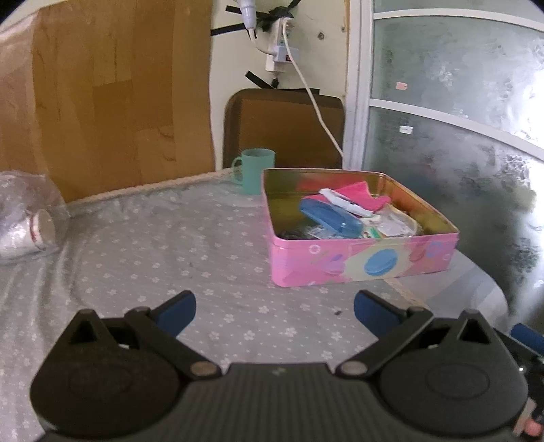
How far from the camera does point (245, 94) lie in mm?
523

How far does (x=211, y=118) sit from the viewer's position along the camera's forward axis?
52.8 cm

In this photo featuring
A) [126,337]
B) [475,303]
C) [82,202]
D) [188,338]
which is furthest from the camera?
[82,202]

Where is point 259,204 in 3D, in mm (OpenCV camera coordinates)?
(-44, -55, 537)

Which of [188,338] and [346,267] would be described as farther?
[346,267]

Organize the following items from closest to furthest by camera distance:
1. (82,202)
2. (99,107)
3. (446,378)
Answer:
(446,378)
(99,107)
(82,202)

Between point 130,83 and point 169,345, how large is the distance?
1.782 feet

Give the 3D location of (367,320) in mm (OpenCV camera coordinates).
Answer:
(45, 46, 118)

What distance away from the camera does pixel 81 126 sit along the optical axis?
0.374 m

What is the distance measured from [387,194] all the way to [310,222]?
235 millimetres

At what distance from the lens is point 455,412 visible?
3.4 centimetres

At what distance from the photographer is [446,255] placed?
13.03 inches

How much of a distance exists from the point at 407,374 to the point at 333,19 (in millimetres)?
819

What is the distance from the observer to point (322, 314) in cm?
28.0

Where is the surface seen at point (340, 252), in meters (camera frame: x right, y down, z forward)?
(0.073, 0.027, 0.298)

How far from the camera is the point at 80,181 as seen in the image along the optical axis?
0.429 metres

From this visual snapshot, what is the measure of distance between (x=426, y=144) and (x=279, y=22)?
0.449 m

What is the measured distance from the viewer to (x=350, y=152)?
73.1 cm

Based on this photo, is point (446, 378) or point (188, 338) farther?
point (188, 338)

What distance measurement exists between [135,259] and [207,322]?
18.4 centimetres

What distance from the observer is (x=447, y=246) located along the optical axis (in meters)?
0.322

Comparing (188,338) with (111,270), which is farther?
(111,270)

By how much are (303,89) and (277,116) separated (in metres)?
0.122
